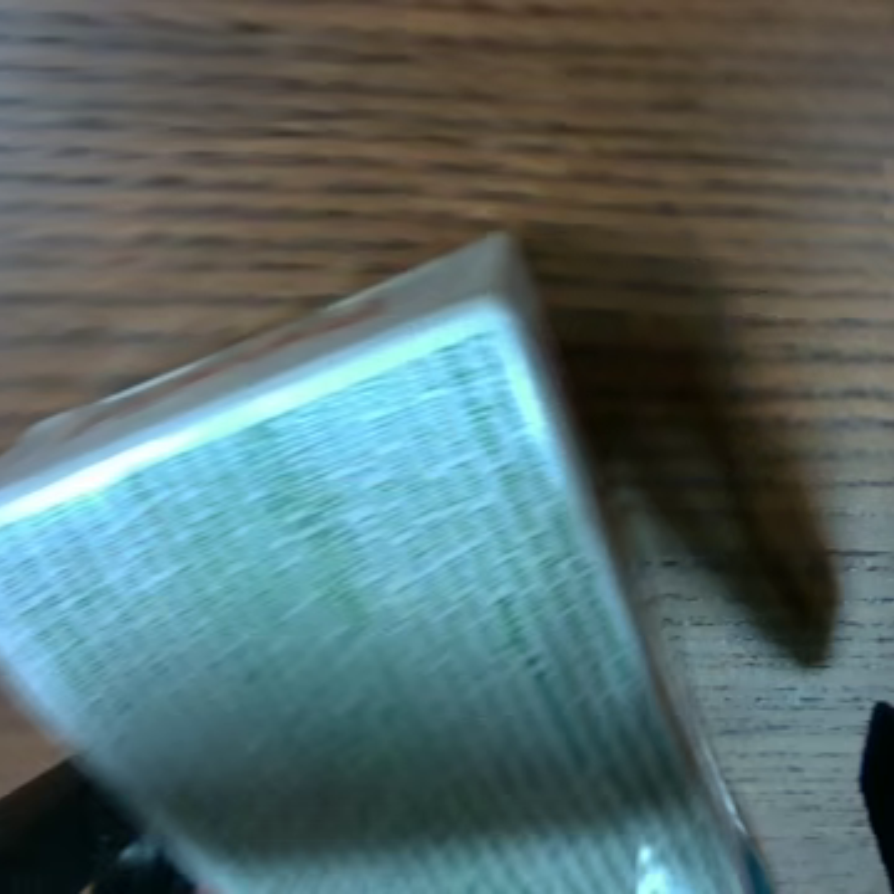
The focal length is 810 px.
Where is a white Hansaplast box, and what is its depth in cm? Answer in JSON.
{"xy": [271, 572], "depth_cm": 6.0}
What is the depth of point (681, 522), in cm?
9.5
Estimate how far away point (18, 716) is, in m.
0.099
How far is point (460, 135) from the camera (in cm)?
7.4
